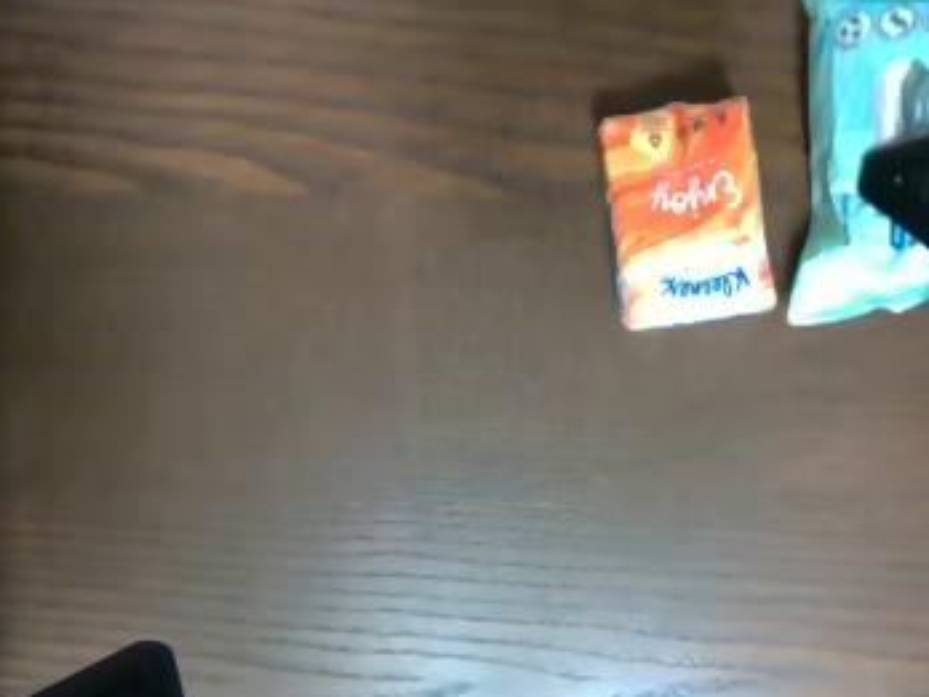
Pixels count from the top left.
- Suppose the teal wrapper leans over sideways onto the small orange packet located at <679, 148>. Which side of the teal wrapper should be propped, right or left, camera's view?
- Left.
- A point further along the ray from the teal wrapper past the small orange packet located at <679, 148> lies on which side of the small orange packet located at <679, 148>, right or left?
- Left.
